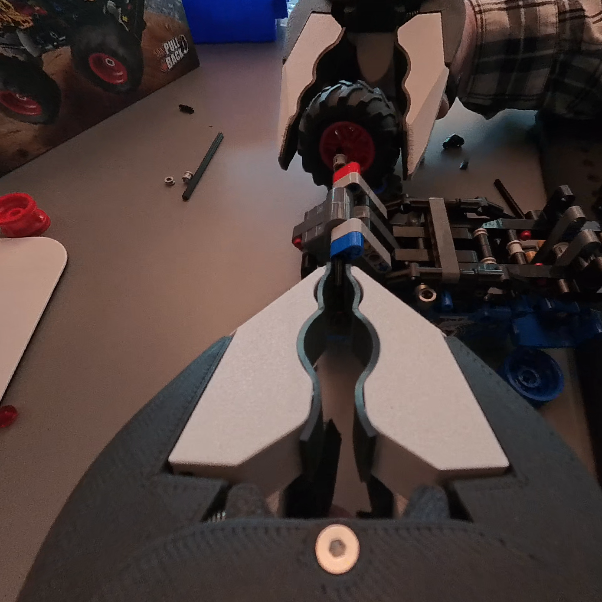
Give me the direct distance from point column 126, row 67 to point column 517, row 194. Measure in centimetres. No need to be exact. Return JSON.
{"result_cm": 40}

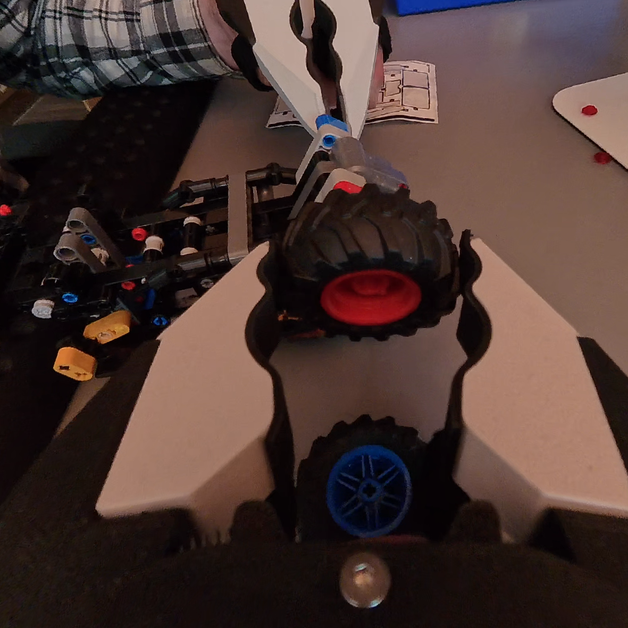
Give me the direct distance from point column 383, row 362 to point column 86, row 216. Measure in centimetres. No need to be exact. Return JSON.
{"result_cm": 14}

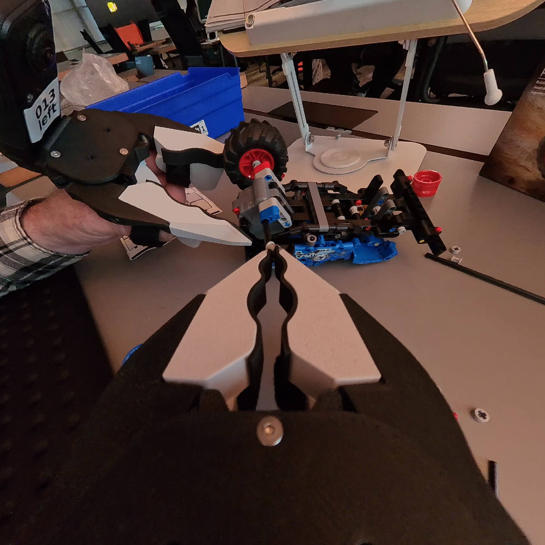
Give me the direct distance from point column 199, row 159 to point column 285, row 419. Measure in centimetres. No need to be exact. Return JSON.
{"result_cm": 23}

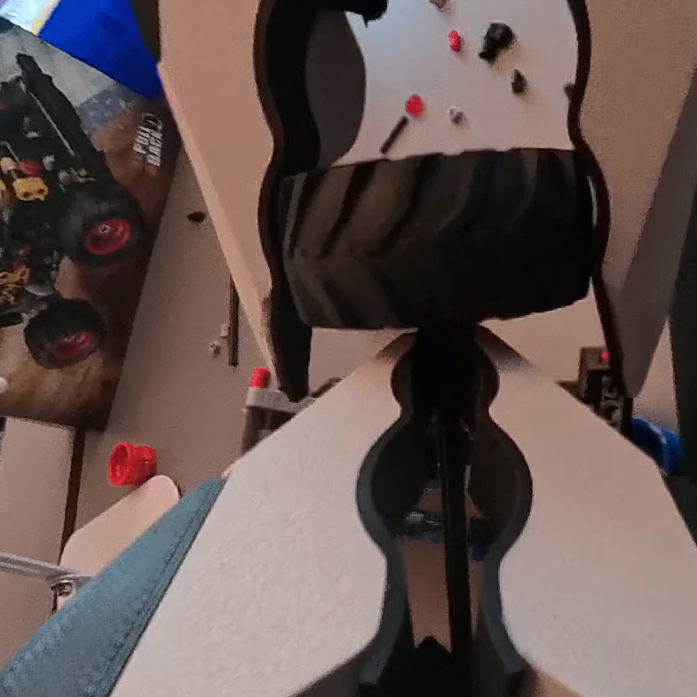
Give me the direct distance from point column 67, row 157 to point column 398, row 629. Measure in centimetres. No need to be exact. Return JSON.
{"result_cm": 56}

